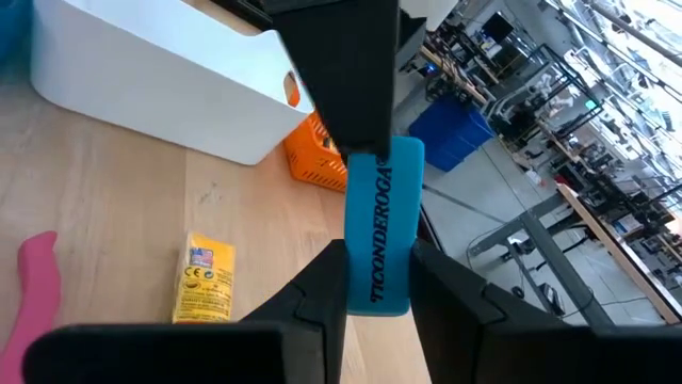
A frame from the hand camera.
How far does the point at (458, 213) lie from the point of view of this shot? (Unit: feet) Return JSON.
=> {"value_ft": 10.0}
Let me know the depth of the point at (580, 60). (Unit: feet) Return JSON.
=> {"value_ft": 15.1}
how far the blue eraser at (383, 236) from the point at (580, 60)
(Unit: feet) Return JSON.
=> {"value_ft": 19.0}
Report the depth value at the point at (466, 84). (Unit: feet) Return JSON.
=> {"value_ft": 9.1}
So how far away from us is the point at (648, 181) in this picture? (Unit: feet) Return JSON.
=> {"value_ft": 13.1}
What distance is the blue eraser at (383, 236) from the camera at? (Unit: feet) Return JSON.
=> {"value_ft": 0.3}
